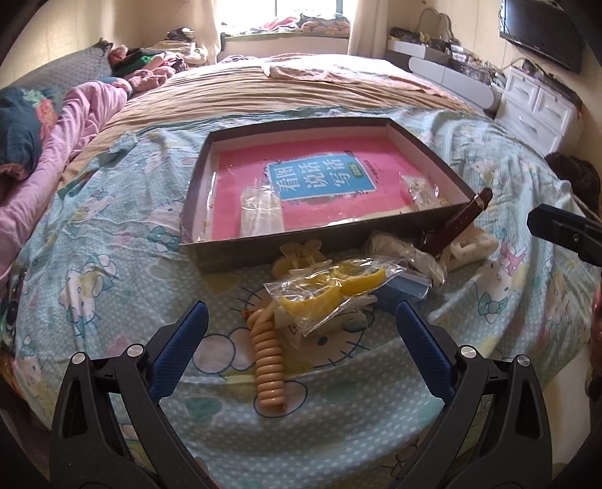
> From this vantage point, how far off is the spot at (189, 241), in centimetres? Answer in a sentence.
Looking through the camera, the spot at (189, 241) is about 17.5 centimetres away.
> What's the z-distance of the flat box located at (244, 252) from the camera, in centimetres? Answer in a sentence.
From the viewpoint of this photo, the flat box located at (244, 252) is 17.6 centimetres away.
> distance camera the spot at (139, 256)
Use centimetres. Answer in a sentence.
Along the camera's viewing axis, the spot at (139, 256) is 19.7 centimetres out.
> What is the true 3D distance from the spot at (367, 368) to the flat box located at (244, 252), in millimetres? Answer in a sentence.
The distance of the spot at (367, 368) from the flat box located at (244, 252) is about 123 millimetres.
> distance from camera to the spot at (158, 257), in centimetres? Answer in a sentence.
The spot at (158, 257) sits 19.8 centimetres from the camera.
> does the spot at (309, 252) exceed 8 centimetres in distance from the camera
yes
